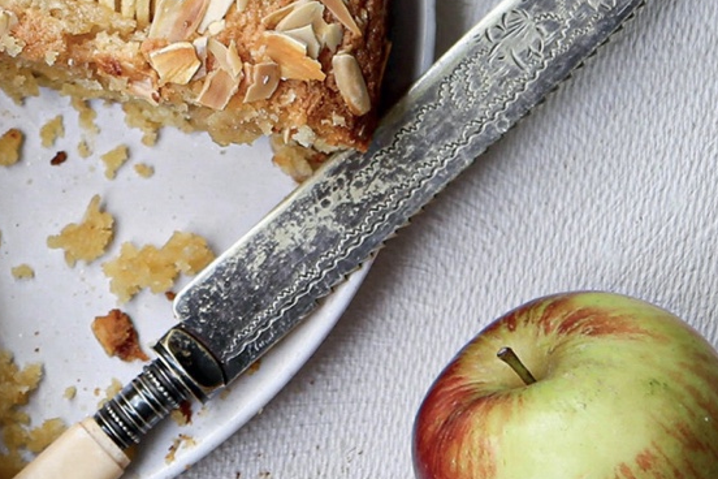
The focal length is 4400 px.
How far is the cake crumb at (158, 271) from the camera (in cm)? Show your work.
Edge pixels: (107, 279), (213, 253)
Actual size ≈ 2.4 cm
Apparent size = √((213 − 107)² + (279 − 253)²) = 109 px
Distance = focal length × actual size / apparent size = 4400 × 2.4 / 109 = 96.9 cm
